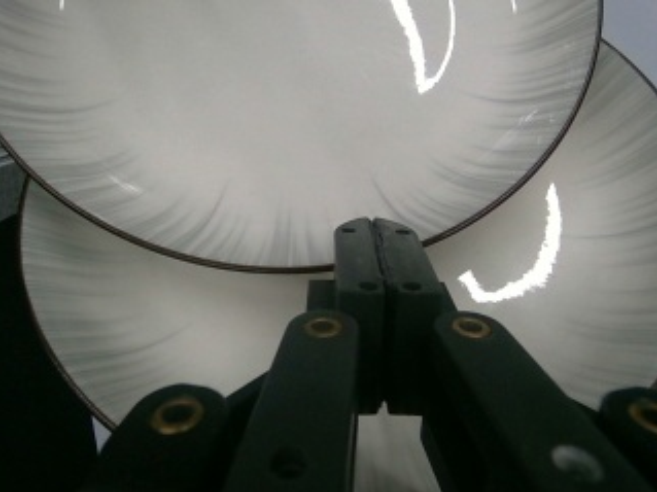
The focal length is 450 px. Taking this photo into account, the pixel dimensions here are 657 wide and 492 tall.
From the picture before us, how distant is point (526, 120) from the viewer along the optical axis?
13.1 cm

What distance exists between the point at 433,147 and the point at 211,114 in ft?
0.250

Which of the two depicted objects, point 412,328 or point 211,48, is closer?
point 412,328

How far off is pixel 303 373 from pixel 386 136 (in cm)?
10.9

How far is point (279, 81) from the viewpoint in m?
0.162

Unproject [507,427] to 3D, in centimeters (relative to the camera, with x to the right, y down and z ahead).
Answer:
(2.0, 2.0, 5.0)

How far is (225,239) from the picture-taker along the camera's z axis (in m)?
0.132

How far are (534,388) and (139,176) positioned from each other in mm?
121

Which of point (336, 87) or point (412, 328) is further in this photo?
point (336, 87)

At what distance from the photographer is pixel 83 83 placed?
136mm

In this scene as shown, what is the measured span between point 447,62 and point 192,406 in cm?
14.5

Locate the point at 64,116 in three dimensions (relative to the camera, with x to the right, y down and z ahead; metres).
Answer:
(-0.075, -0.037, 0.129)

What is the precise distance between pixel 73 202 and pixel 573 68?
0.141m

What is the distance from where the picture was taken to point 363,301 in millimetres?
77

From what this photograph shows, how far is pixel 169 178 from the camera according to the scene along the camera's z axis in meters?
0.139

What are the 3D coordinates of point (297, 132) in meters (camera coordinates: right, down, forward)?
(-0.011, -0.039, 0.155)

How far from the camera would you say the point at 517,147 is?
12.7cm

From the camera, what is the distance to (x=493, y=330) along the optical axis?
0.227 feet

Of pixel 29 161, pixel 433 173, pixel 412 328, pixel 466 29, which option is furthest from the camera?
pixel 466 29

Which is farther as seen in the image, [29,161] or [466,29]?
[466,29]

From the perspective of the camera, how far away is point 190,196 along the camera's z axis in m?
0.137

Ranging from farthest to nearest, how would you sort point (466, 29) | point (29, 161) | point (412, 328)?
point (466, 29) > point (29, 161) > point (412, 328)

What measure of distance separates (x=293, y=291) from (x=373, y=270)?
55mm
